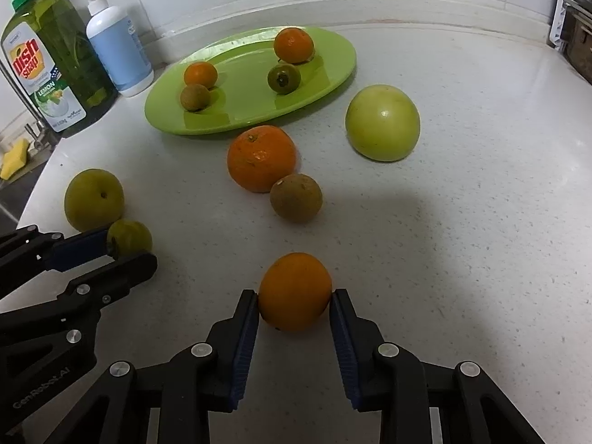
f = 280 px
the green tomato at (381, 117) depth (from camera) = 148 mm.
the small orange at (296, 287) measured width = 29 mm.
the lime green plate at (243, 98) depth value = 236 mm.
